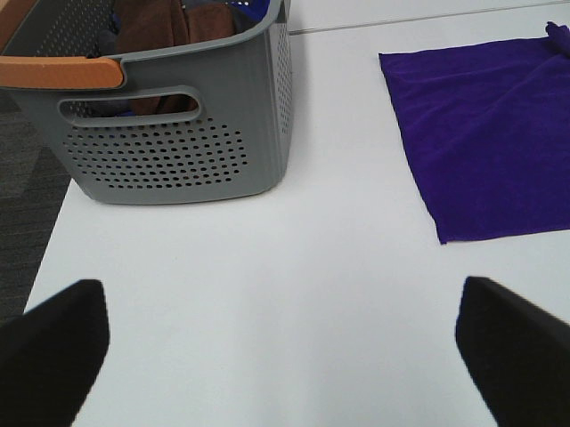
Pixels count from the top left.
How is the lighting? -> The scene is brightly lit, with the white surface looking very bright.
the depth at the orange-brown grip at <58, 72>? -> Approximately 33.4 centimetres.
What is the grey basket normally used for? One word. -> Laundry
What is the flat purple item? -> It is a piece of purple cloth spread out on the white surface.
